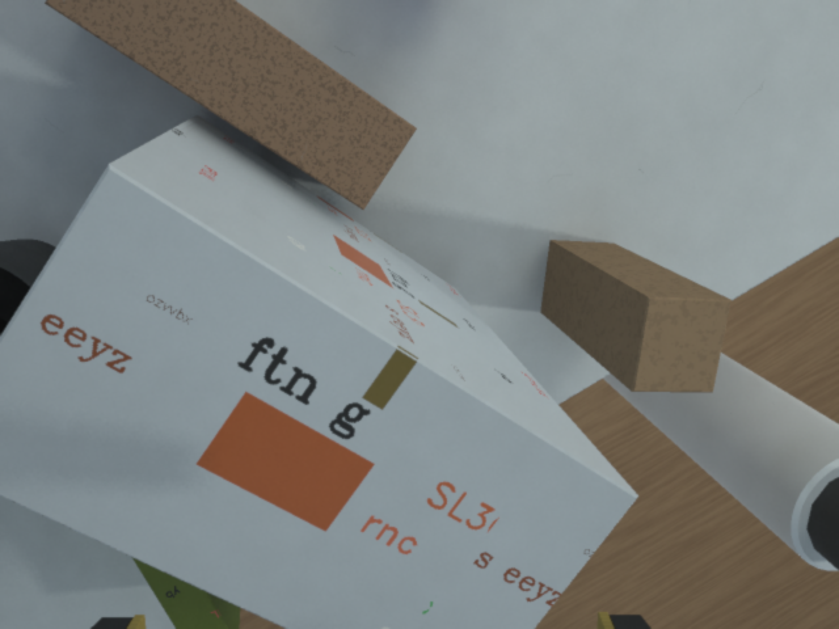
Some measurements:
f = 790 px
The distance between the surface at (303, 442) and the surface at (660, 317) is 193 mm.
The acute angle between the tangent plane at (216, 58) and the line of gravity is 90°.
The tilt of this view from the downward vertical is 20°.
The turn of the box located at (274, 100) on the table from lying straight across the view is 35°.
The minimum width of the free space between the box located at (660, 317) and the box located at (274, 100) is 112 mm.
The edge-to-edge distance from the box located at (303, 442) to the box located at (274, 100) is 10 mm.
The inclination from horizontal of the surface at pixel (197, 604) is 0°.
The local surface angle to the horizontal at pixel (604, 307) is 90°.
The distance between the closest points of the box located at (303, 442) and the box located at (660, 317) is 53 mm.
